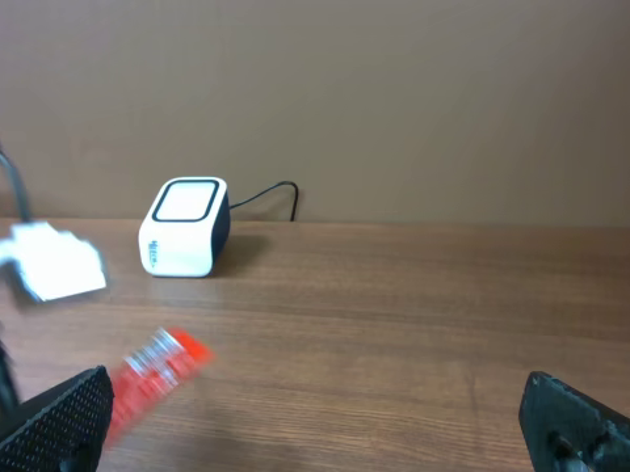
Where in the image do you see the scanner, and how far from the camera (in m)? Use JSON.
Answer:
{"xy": [184, 226], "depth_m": 0.497}

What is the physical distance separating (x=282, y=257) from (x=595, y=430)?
19.06 inches

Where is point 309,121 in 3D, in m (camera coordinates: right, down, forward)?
(-0.008, -0.157, 0.581)

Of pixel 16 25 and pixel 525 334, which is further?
pixel 16 25

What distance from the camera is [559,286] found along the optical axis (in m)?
0.46

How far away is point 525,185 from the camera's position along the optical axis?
0.57 metres

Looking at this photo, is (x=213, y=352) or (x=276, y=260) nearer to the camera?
(x=213, y=352)

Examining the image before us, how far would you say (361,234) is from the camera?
1.953 ft

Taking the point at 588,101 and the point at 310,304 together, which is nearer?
the point at 310,304

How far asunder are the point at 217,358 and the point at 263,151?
0.33 m

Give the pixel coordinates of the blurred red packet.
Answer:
(152, 367)

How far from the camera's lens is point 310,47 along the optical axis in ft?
1.77

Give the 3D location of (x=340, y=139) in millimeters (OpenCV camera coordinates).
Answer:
(35, -133, 586)

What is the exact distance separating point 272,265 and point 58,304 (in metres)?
0.24

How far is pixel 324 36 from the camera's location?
0.53m

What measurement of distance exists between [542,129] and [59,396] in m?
0.60

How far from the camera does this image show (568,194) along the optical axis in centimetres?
57.2

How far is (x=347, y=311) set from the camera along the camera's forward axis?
43.5cm

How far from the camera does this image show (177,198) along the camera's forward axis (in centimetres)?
53.5
